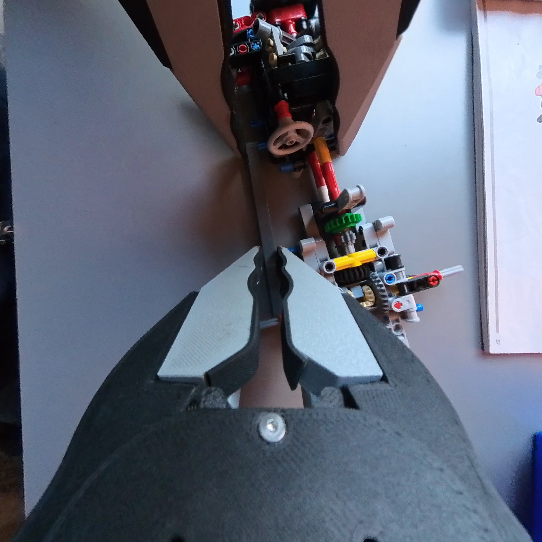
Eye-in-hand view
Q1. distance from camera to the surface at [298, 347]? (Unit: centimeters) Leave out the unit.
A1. 7.2

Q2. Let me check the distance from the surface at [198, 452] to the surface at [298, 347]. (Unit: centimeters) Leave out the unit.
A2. 3.7

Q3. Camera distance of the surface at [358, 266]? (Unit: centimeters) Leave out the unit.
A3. 13.1

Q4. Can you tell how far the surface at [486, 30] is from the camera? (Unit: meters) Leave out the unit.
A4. 0.167

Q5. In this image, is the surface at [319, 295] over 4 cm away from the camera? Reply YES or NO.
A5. YES.

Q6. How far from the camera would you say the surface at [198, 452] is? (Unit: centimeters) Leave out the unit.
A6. 4.6

